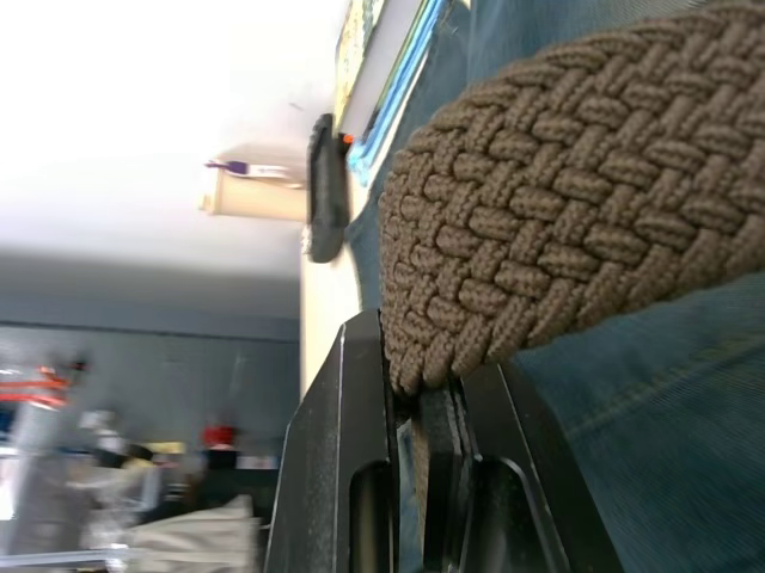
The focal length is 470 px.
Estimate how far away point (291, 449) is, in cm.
6.3
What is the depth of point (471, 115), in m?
0.06
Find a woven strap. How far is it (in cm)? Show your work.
Location: (586, 190)
Endpoints: (529, 61), (621, 312)
Apparent span = √((621 - 529)² + (312 - 61)²) = 267 px
Physical span ≈ 3.6 cm
Depth = focal length × physical span / apparent span = 470 × 3.6 / 267 = 6.3 cm
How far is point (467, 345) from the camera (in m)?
0.06
